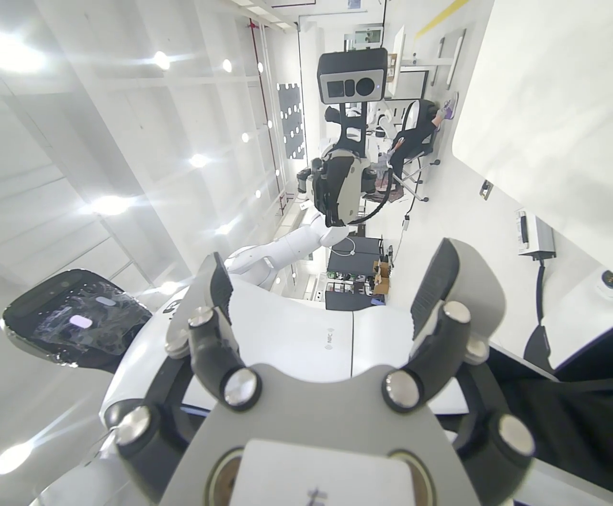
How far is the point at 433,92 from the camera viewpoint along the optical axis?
9.019 ft

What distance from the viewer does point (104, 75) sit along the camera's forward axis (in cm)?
357.0

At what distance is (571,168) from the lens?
27.3 cm

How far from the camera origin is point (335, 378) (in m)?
0.331

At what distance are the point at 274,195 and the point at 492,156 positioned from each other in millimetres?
7535

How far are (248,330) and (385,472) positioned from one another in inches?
15.53

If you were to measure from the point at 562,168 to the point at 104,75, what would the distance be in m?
5.812

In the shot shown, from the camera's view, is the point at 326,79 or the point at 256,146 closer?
the point at 326,79

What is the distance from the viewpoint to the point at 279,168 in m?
7.571

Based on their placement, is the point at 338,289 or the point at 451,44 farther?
the point at 338,289

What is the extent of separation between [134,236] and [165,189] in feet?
3.542

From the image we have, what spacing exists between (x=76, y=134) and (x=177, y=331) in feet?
17.309

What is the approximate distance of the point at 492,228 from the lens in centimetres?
147.1

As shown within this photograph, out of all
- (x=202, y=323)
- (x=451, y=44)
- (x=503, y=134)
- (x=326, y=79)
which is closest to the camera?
(x=202, y=323)

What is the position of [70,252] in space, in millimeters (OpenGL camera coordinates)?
(-3993, -251, -3352)

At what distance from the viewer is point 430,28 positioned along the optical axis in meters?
3.047

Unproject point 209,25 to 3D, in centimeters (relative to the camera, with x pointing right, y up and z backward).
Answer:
(-282.5, 517.0, -523.5)

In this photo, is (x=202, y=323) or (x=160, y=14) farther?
(x=160, y=14)

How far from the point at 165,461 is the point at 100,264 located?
528.1 centimetres

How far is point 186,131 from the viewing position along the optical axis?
15.682ft

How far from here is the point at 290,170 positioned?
7.712 m

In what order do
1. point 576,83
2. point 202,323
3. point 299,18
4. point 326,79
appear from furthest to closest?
point 299,18 > point 576,83 > point 326,79 > point 202,323

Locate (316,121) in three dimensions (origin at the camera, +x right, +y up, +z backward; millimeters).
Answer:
(-278, 3763, -6944)
